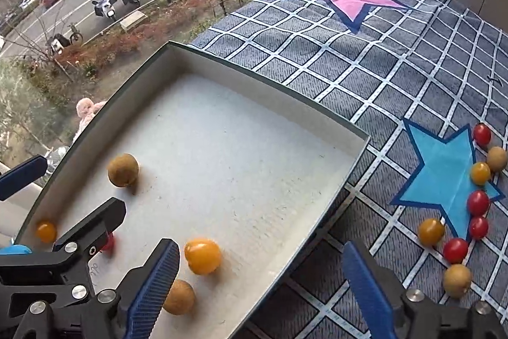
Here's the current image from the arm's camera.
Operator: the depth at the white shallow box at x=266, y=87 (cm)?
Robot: 19.2cm or so.
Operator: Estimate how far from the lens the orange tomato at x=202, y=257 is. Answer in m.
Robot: It's roughly 0.157m from the lens.
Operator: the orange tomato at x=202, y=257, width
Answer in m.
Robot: The orange tomato at x=202, y=257: about 0.024m.
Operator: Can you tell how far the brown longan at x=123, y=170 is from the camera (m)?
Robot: The camera is 0.191m from the brown longan at x=123, y=170.
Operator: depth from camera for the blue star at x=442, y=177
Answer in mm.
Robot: Roughly 194mm from the viewpoint.
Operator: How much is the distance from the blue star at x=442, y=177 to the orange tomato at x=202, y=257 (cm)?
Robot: approx 20.7cm
